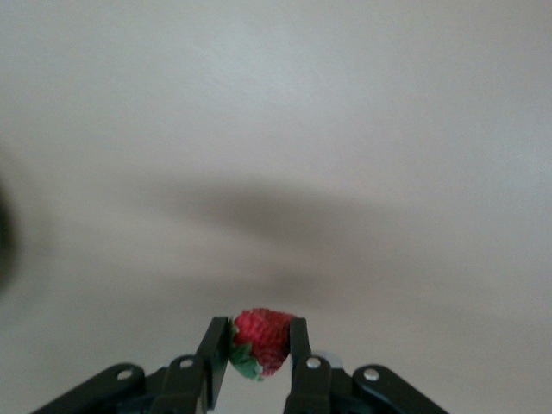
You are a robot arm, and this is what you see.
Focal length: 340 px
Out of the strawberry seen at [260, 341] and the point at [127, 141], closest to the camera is the strawberry seen at [260, 341].
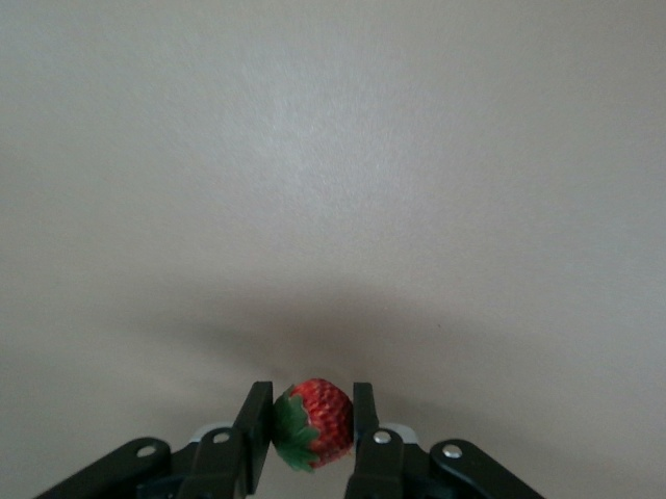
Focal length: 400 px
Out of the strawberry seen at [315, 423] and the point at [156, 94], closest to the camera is the strawberry seen at [315, 423].
